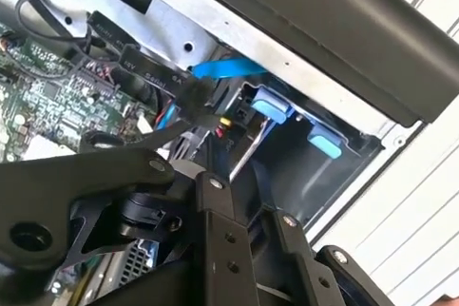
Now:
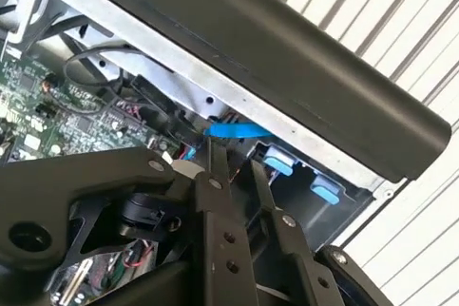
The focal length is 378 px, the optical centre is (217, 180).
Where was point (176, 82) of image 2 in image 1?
[149, 27]
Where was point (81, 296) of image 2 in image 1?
[57, 285]
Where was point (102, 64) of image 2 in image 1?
[68, 21]
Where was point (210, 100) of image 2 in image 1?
[189, 47]
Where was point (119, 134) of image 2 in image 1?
[90, 101]
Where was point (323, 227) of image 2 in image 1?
[321, 191]
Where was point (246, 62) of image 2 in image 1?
out of view
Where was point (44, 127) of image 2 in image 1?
[5, 95]
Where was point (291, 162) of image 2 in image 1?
[284, 108]
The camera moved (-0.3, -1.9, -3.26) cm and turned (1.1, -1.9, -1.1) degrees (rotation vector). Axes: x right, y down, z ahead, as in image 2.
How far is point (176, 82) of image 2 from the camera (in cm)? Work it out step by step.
Match in image 1: (149, 27)
Lens distortion: small
With the camera's turn undone = (149, 27) rotated by (-1.1, 1.9, 1.1) degrees = (165, 35)
Shift in y = 35 - 82 = -47 px
Pixels from centre = 35 - 180 = -145 px
Depth = (focal length · move down - pixels from centre · move ahead) / shift = (378 · (-1.9) - (-145) · (-3.26)) / (-47) = (-718.2 - 472.7) / (-47) = -1190.9 / (-47) = 25.3 cm
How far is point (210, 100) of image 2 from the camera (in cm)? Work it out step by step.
Match in image 1: (189, 47)
Lens distortion: small
With the camera's turn undone = (189, 47) rotated by (-1.1, 1.9, 1.1) degrees = (204, 55)
Shift in y = 55 - 100 = -45 px
Pixels from centre = 55 - 180 = -125 px
Depth = (focal length · move down - pixels from centre · move ahead) / shift = (378 · (-1.9) - (-125) · (-3.26)) / (-45) = (-718.2 - 407.5) / (-45) = -1125.7 / (-45) = 25.0 cm
